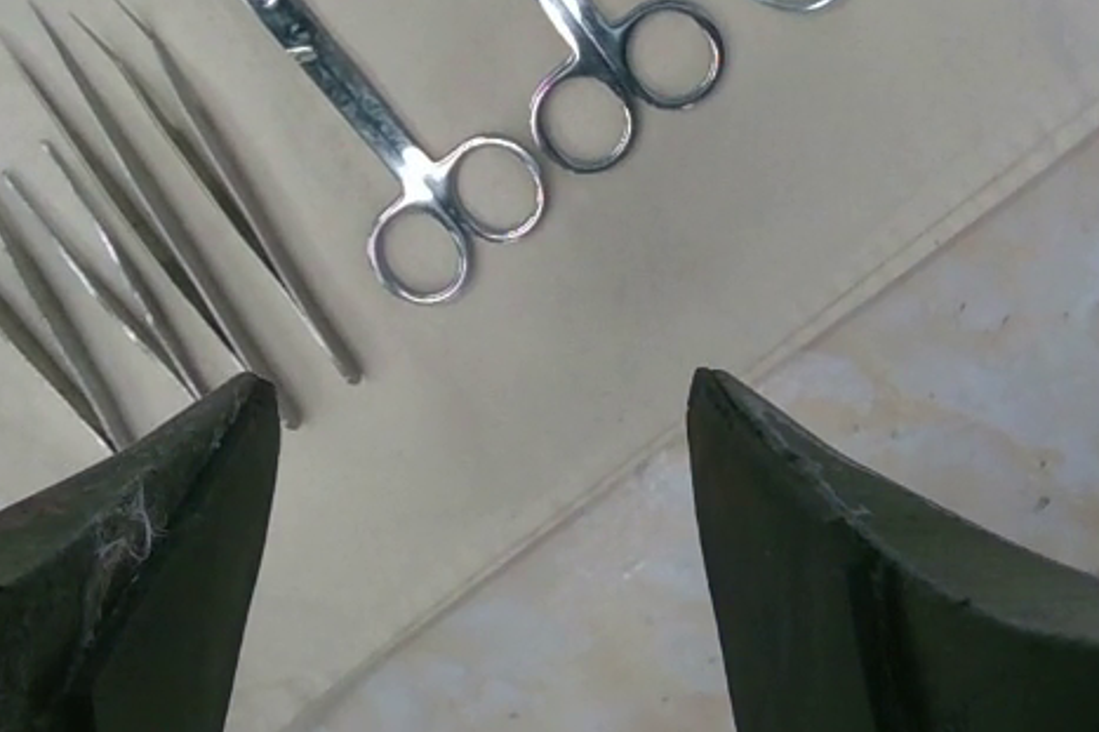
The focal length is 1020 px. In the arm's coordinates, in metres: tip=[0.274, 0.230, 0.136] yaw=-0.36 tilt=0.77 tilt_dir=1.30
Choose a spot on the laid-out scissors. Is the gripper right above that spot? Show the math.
Laid-out scissors: pixel (429, 177)
Where the gripper would land: (525, 281)
Gap right in the picture ~ -0.026 m
Gap up in the picture ~ 0.027 m
Picture right, in the arm's axes = (cos(yaw), sin(yaw)) = (cos(-0.36), sin(-0.36)) = (0.936, -0.352)
Picture up, in the arm's axes = (-sin(yaw), cos(yaw)) = (0.352, 0.936)
Move = gap right * picture right + gap up * picture up = -0.026 * (0.936, -0.352) + 0.027 * (0.352, 0.936) = (-0.015, 0.034) m
Goal = tip + move = (0.274, 0.230) + (-0.015, 0.034) = (0.259, 0.264) m
Length of the move = sqrt((-0.015)**2 + 0.034**2) = 0.037 m
Lined up (within 0.02 m)? 0.037 >= 0.02, so no
